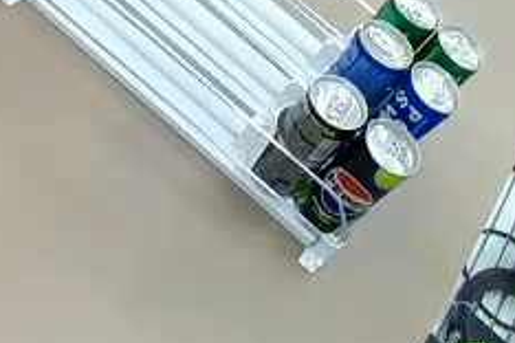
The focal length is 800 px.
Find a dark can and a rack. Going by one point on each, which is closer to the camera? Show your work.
Dark can: at (324, 119), depth ≈ 60.1 cm
Rack: at (216, 45), depth ≈ 76.7 cm
Compare the depths: 60.1 < 76.7
Answer: dark can
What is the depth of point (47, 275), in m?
0.590
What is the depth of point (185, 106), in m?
0.711
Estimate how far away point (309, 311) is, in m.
0.656
